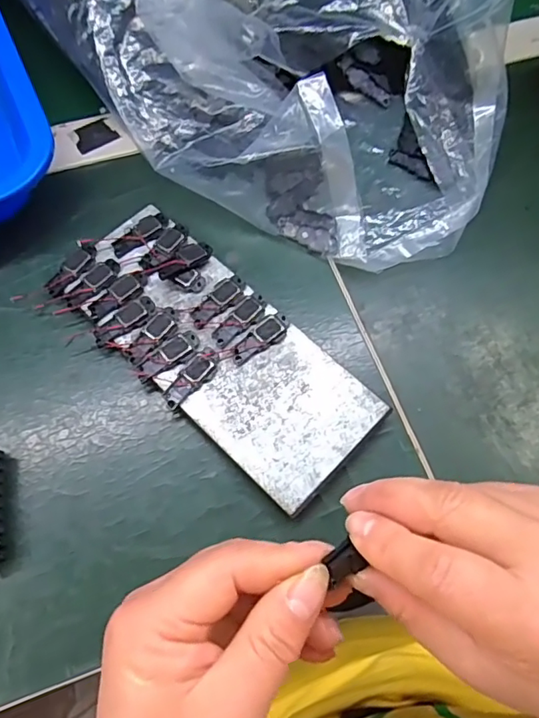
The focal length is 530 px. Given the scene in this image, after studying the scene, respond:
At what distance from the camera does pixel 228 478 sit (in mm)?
282

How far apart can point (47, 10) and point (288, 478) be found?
331 mm

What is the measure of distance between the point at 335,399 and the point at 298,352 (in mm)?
34

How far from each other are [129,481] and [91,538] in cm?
3.3

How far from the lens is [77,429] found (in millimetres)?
287

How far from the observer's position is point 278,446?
278 mm

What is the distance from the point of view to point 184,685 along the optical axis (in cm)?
17.0

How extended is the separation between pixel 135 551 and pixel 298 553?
0.356ft

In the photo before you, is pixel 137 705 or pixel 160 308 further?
pixel 160 308

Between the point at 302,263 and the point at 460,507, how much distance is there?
0.19 m

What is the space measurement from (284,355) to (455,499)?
0.14 metres

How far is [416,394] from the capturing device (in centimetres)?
30.3

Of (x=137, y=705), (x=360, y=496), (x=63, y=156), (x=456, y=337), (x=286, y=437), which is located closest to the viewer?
(x=137, y=705)

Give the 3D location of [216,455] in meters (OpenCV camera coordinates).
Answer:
(-0.029, 0.053, 0.286)

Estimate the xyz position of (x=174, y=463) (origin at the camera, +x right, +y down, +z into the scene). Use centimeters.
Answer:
(-5.1, 5.6, 28.2)

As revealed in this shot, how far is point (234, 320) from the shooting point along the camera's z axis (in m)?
0.30

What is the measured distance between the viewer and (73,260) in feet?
1.04

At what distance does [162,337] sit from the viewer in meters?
0.30

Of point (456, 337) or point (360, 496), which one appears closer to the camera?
point (360, 496)

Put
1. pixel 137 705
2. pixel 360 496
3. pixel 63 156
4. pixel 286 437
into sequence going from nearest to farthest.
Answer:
pixel 137 705
pixel 360 496
pixel 286 437
pixel 63 156

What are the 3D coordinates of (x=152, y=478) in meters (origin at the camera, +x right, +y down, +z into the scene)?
(-0.062, 0.064, 0.278)

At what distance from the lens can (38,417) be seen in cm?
28.7

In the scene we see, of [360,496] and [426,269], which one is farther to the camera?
[426,269]
